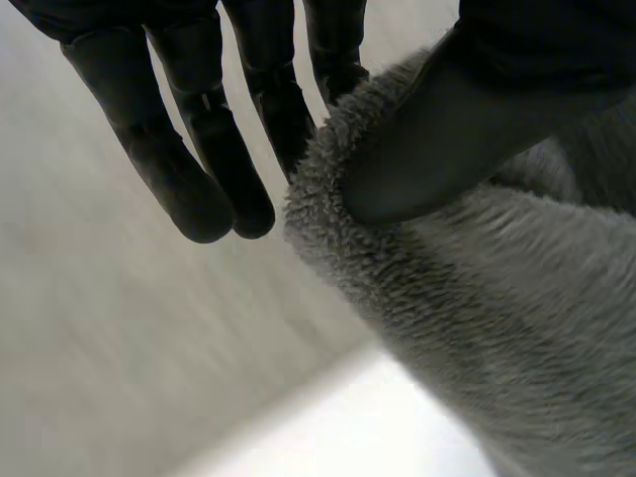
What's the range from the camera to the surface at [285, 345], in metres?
0.632 m

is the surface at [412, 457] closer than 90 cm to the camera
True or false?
true

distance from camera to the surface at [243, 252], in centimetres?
62.7 cm

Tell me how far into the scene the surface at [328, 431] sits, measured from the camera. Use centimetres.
53.9 cm

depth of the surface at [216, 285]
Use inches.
23.8 in

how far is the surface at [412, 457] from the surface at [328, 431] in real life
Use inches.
5.9 in

